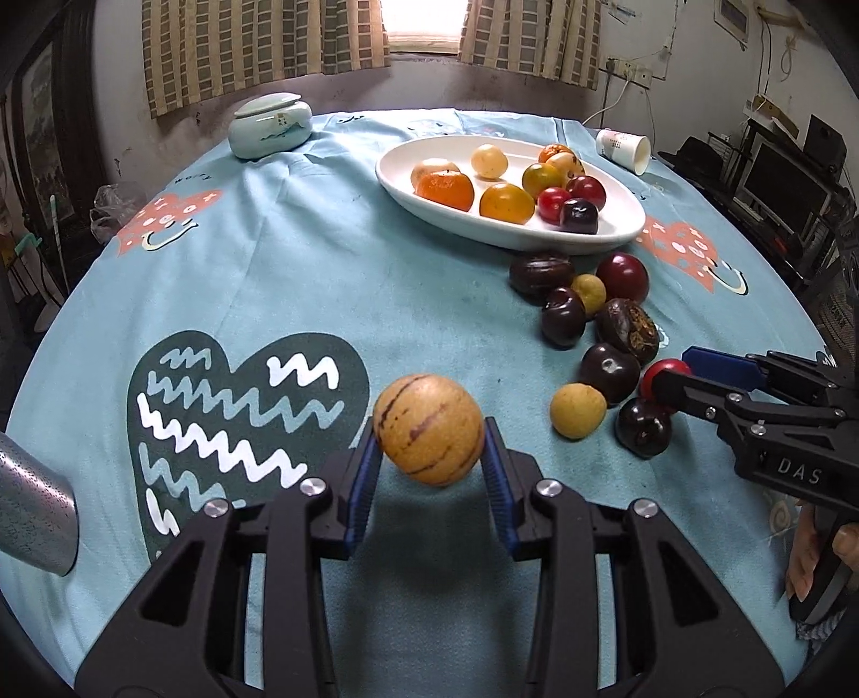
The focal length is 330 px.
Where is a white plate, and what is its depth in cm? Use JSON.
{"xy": [621, 219], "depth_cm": 26.3}
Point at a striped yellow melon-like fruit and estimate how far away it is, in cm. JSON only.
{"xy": [428, 422], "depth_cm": 9.6}
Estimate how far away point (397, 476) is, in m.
0.127
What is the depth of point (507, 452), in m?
0.096
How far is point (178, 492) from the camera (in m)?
0.106
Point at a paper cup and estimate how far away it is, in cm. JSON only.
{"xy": [624, 148], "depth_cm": 40.0}
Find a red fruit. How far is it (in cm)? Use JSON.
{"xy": [624, 277], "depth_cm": 18.4}
